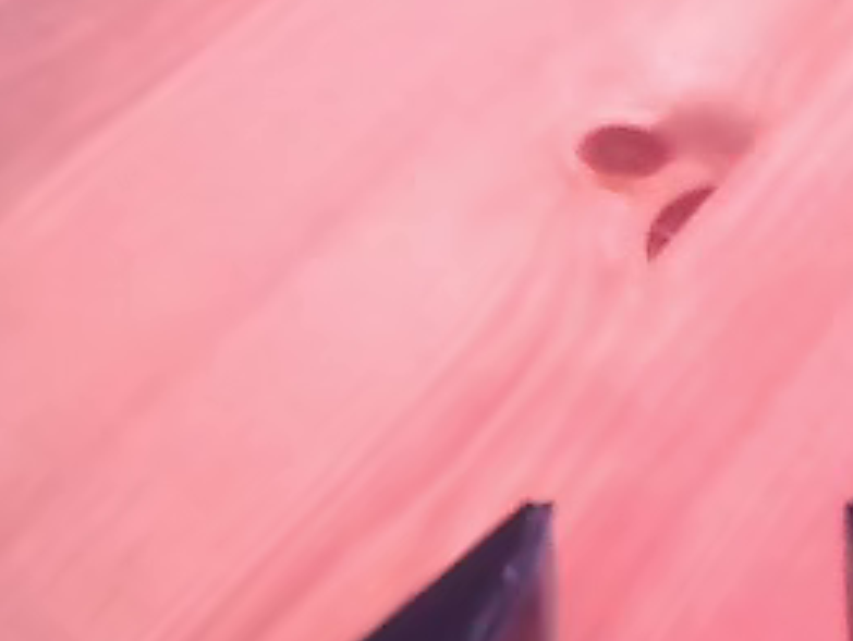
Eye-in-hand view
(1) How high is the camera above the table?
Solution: 23 centimetres.
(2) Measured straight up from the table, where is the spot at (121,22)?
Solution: 0 centimetres.
